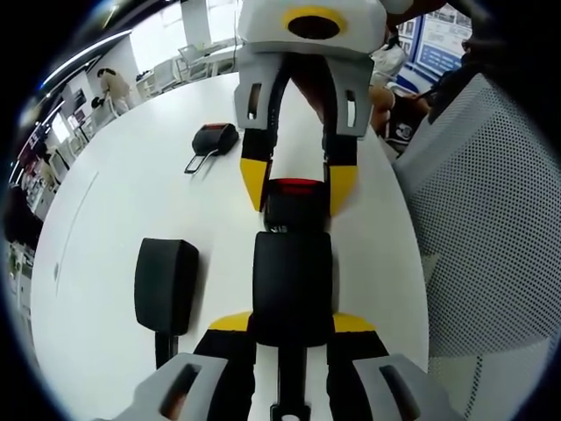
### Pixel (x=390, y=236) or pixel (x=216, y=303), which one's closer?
pixel (x=216, y=303)

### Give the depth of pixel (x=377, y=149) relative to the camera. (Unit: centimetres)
about 21.6 centimetres

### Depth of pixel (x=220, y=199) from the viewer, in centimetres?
about 17.8 centimetres

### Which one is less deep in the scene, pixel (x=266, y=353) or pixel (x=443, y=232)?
pixel (x=266, y=353)

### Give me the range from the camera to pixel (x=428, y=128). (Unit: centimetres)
about 15.7 centimetres

